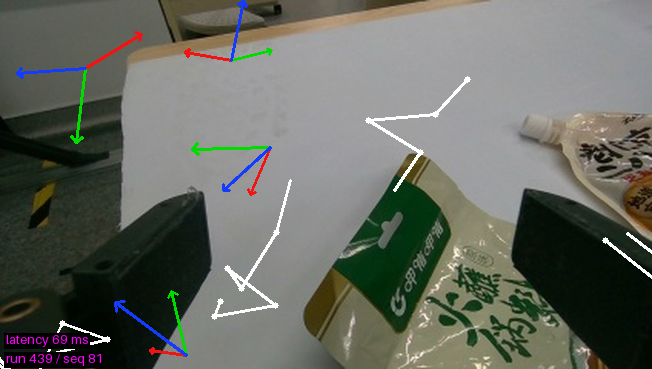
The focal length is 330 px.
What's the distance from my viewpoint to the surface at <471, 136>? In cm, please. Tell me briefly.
Approximately 26.9 cm.

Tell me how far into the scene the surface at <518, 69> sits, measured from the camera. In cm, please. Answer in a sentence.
I'd say 34.4 cm.

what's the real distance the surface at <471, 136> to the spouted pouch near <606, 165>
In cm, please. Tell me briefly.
Estimated: 9.2 cm.

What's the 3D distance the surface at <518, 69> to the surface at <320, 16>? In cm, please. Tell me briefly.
Around 191.6 cm.

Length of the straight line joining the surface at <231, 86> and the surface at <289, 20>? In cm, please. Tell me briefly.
Roughly 186.3 cm.

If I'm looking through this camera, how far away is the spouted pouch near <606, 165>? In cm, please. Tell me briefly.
Depth: 23.4 cm.

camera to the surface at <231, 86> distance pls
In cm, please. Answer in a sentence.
I'd say 32.5 cm.

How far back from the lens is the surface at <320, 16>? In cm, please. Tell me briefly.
About 201.7 cm from the camera.

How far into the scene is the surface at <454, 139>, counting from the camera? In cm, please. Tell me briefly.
Roughly 26.6 cm from the viewpoint.

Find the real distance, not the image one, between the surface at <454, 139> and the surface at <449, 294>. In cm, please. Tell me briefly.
Straight line: 13.6 cm.

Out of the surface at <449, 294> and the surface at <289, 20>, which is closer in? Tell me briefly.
The surface at <449, 294>, I think.

